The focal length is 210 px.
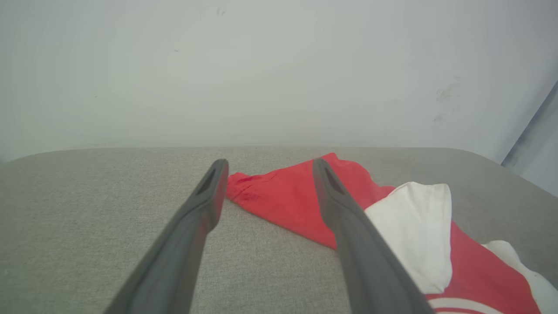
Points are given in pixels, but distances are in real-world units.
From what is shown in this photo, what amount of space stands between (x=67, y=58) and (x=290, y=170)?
0.577 m

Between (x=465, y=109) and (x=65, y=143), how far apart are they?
1280mm

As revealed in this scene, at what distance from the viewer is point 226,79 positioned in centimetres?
54.9

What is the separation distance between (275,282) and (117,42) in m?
0.584

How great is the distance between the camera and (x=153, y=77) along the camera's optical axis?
1.695 ft

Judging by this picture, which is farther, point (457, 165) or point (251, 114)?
point (251, 114)

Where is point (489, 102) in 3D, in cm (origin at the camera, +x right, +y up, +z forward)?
(78.2, 17.7, 74.9)

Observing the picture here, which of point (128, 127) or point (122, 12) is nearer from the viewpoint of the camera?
point (122, 12)

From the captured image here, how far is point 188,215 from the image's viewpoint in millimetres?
71

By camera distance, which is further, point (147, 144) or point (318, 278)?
point (147, 144)

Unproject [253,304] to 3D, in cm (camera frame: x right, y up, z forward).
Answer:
(-2.1, -13.6, 18.5)

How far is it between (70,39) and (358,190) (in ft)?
2.189

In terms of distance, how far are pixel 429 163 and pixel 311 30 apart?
418 mm

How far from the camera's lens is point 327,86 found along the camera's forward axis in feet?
1.996

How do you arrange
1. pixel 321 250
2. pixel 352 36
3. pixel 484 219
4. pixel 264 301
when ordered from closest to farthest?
pixel 264 301 → pixel 321 250 → pixel 484 219 → pixel 352 36

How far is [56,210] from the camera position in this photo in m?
0.248

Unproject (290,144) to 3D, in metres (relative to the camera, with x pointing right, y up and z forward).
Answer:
(0.039, 0.020, 0.675)

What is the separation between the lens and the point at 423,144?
30.85 inches

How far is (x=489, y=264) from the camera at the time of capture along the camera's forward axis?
0.678 ft

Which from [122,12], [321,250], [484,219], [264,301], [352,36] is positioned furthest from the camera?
[352,36]

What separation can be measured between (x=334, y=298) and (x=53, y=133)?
2.475 feet

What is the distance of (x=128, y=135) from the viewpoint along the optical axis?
0.575 meters

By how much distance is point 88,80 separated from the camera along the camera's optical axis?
0.493 m
